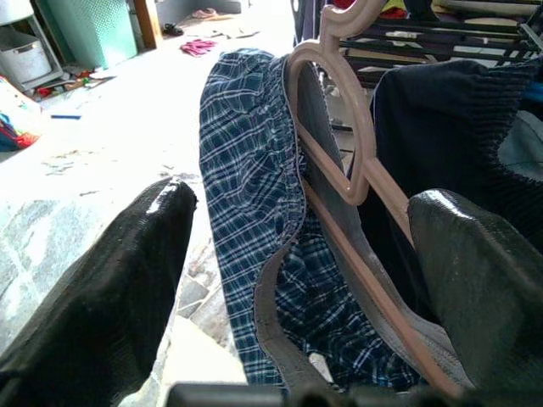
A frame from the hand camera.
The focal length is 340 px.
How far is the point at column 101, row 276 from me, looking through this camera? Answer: 60 millimeters
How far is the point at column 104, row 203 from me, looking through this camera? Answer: 1162 millimeters
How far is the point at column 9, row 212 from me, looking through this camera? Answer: 1136 millimeters
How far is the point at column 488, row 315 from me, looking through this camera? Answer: 68 millimeters
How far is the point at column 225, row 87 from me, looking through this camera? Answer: 305 millimeters
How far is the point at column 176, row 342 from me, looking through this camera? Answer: 851 millimeters
